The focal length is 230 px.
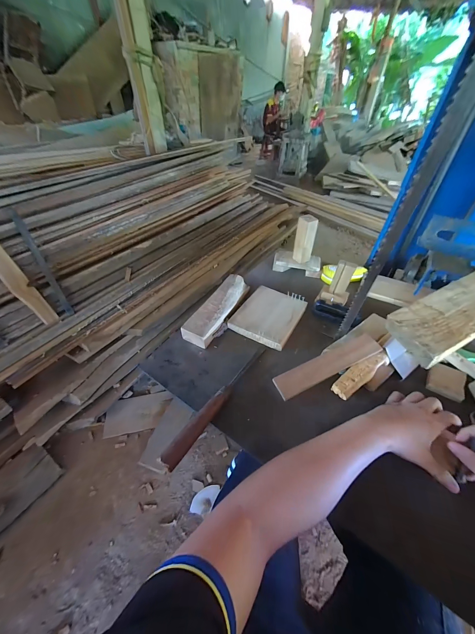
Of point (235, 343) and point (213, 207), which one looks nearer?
point (235, 343)

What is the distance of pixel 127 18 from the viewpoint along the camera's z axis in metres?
1.307

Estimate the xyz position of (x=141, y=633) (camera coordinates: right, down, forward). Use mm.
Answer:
(-80, 262, 194)

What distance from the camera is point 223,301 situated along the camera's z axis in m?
0.594

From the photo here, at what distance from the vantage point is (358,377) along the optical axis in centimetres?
44.8

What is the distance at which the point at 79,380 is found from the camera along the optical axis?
1.068m

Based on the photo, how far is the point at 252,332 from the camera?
21.27 inches

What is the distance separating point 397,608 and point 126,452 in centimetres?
98.1

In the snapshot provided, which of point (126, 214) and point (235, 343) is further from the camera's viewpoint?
point (126, 214)

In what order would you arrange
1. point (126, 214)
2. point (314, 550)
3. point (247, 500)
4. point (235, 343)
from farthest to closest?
1. point (126, 214)
2. point (314, 550)
3. point (235, 343)
4. point (247, 500)

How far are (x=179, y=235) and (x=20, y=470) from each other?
1.285 metres

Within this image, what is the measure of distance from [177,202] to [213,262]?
0.419 m

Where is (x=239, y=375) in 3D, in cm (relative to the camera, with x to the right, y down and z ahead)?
(0.3, 12.0, 47.8)

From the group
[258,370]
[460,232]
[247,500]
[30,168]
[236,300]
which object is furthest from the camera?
[30,168]

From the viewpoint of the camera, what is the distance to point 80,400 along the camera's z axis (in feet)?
3.413

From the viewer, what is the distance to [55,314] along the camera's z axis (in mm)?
1016

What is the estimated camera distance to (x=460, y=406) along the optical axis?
44.1 cm

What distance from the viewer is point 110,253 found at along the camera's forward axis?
1167mm

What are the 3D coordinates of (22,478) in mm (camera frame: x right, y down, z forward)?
(-833, 626, 906)

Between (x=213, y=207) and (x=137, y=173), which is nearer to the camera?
(x=137, y=173)

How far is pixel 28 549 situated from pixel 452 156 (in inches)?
70.15

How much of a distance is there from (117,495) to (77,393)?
45.5cm

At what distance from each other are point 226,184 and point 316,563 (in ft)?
6.283
